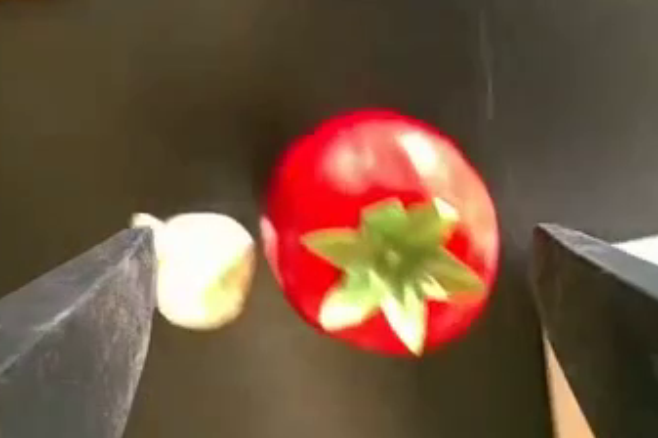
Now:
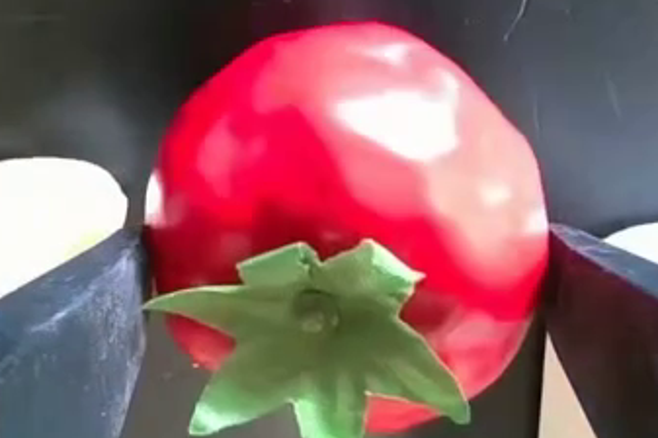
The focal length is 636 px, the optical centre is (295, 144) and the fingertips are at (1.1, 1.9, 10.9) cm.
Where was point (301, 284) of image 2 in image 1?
[385, 234]
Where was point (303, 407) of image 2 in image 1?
[387, 306]
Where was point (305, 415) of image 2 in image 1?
[388, 310]
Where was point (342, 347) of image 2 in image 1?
[400, 274]
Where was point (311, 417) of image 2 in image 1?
[391, 311]
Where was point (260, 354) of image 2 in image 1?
[359, 278]
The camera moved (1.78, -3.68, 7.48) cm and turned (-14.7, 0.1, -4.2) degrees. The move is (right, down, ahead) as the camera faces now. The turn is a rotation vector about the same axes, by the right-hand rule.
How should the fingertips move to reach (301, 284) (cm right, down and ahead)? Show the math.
Same point in image 1: (385, 234)
Lens distortion: small
Without the rotation = (385, 234) rotated by (14.7, -0.1, 4.2) degrees = (383, 76)
Parallax in y = 76 - 284 = -208 px
Pixels from centre = 76 - 144 = -68 px
Depth = (focal length * move down - pixels from centre * move ahead) / parallax = (636 * (-3.68) - (-68) * 7.48) / (-208) = (-2340.48 - (-508.64)) / (-208) = -1831.84 / (-208) = 8.8 cm
Right of the camera = (x - centre x) * depth / focal length = (301 - 295) * 8.8 / 636 = 0.1 cm
Down from the camera = (y - centre y) * depth / focal length = (284 - 144) * 8.8 / 636 = 1.9 cm
From the fingertips = (right, down, depth) - fingertips = (0.1, 1.9, 8.8) - (1.1, 1.9, 10.9) = (-1.0, 0.0, -2.1) cm
Would the fingertips close on that exact spot? yes
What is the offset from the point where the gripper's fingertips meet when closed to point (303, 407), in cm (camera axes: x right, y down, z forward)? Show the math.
Same point in image 1: (387, 306)
Lens distortion: small
Without the rotation = (387, 306) rotated by (14.7, -0.1, 4.2) degrees = (377, 146)
Parallax in y = 146 - 407 = -261 px
Pixels from centre = 146 - 144 = 2 px
Depth = (focal length * move down - pixels from centre * move ahead) / parallax = (636 * (-3.68) - 2 * 7.48) / (-261) = (-2340.48 - 14.96) / (-261) = -2355.44 / (-261) = 9.0 cm
Right of the camera = (x - centre x) * depth / focal length = (303 - 295) * 9.0 / 636 = 0.1 cm
Down from the camera = (y - centre y) * depth / focal length = (407 - 144) * 9.0 / 636 = 3.7 cm
From the fingertips = (right, down, depth) - fingertips = (0.1, 3.7, 9.0) - (1.1, 1.9, 10.9) = (-1.0, 1.8, -1.9) cm
Would the fingertips close on that exact spot? maybe
